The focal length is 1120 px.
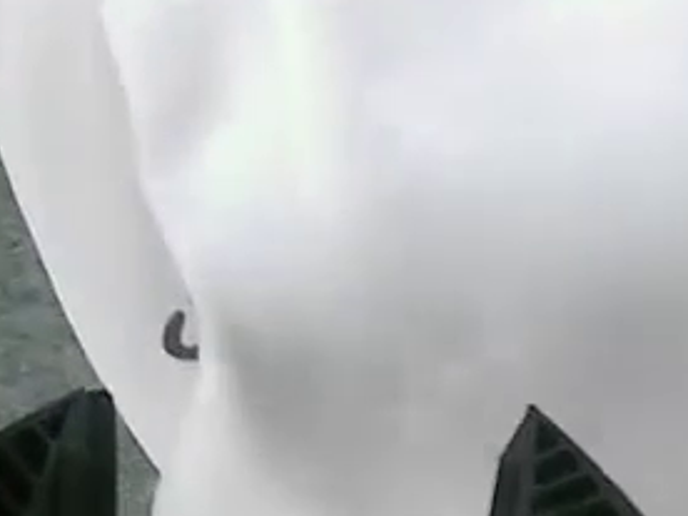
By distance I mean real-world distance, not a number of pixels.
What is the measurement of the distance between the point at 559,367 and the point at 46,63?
0.263ft

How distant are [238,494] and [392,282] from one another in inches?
1.93

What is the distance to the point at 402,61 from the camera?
0.138 m

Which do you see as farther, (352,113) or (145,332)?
(145,332)

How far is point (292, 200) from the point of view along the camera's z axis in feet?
0.481

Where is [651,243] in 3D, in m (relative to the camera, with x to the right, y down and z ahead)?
(0.038, -0.002, 0.147)

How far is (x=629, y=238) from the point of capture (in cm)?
14.7

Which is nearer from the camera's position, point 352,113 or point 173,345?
point 352,113

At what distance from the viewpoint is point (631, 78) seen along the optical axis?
0.449 ft

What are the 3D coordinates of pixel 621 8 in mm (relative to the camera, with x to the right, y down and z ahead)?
(31, -28, 133)

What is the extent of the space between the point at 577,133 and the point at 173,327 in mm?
62

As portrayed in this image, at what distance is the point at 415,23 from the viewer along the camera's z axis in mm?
136

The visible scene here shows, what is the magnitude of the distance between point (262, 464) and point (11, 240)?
5.2 centimetres

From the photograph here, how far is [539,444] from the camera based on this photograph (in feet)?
0.408

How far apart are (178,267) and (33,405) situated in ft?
0.126

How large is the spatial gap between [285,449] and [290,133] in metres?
0.054

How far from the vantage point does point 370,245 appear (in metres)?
0.149

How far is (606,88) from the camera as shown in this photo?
0.138 meters

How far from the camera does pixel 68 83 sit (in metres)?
0.141

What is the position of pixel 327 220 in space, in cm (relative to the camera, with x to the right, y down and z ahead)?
(-0.2, -0.5, 14.7)
